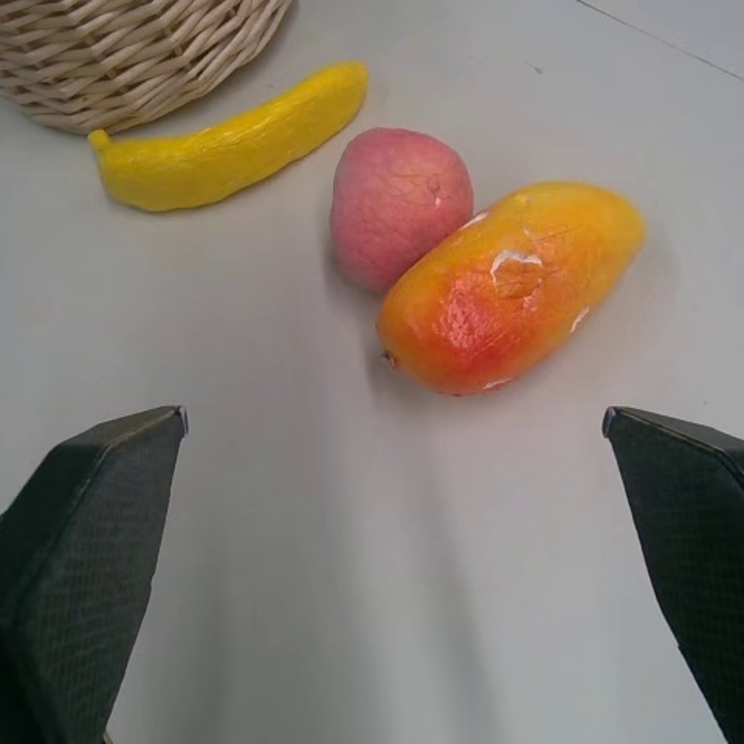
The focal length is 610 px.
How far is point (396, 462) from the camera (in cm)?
23.0
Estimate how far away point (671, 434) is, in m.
0.083
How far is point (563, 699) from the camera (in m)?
0.185
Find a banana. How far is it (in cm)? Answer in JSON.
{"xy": [158, 174], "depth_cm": 27.7}
